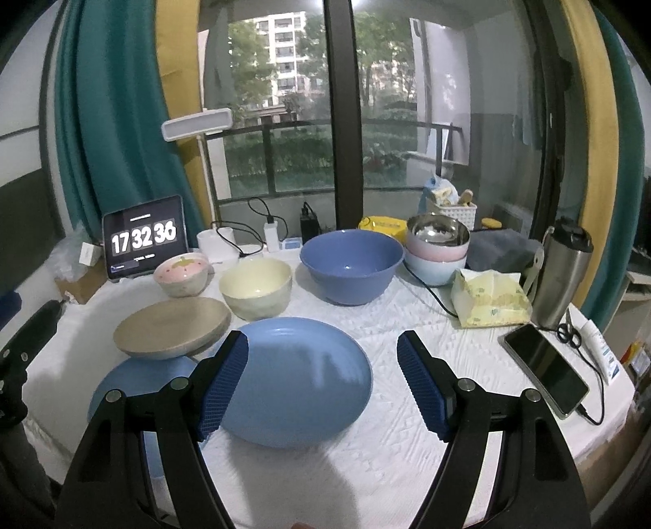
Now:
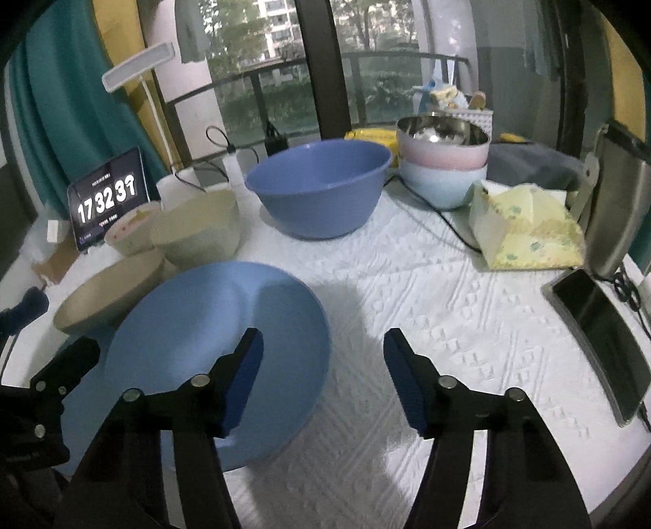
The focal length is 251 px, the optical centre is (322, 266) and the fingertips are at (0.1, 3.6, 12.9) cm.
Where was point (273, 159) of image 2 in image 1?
[315, 241]
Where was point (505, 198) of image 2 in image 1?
[475, 282]
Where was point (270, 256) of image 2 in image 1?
[314, 314]
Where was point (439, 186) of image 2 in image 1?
[431, 271]
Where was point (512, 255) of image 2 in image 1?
[477, 319]
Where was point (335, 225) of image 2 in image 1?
[362, 297]
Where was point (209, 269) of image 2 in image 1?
[277, 322]
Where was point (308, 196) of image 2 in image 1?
[349, 279]
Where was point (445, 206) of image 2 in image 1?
[434, 284]
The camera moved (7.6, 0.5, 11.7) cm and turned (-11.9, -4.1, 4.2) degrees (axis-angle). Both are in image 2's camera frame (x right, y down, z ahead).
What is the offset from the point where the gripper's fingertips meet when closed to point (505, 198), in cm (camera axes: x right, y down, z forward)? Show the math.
Same point in image 1: (475, 282)
Lens distortion: too large to triangulate
Depth by eye ≈ 18.0 cm
Right of the camera ≈ 16.9 cm
Down from the camera ≈ -6.2 cm
Offset = (right, down, depth) − fingertips = (16.9, -6.2, 18.0) − (0.1, 3.6, 12.9) = (16.8, -9.8, 5.1) cm
Between the fingers? no
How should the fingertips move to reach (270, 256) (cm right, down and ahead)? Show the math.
Same point in image 1: (314, 314)
Lens distortion: small
Corrected for the turn = (314, 314) rotated by (11.9, 4.1, -4.2) degrees = (334, 261)
Disparity in x = 334 − 270 = 64 px
Pixels from centre = 334 − 322 = 12 px
Depth = (focal length × move right − pixels from centre × move ahead) / disparity = (251 × 7.6 − 12 × 11.7) / 64 = (1907.6 − 140.4) / 64 = 1767.2 / 64 = 27.6 cm
Right of the camera = (x − centre x) × depth / focal length = (270 − 322) × 27.6 / 251 = -5.7 cm
Down from the camera = (y − centre y) × depth / focal length = (256 − 266) × 27.6 / 251 = -1.1 cm
Offset = (right, down, depth) − fingertips = (-5.7, -1.1, 27.6) − (0.1, 3.6, 12.9) = (-5.8, -4.7, 14.7) cm
Between the fingers? no
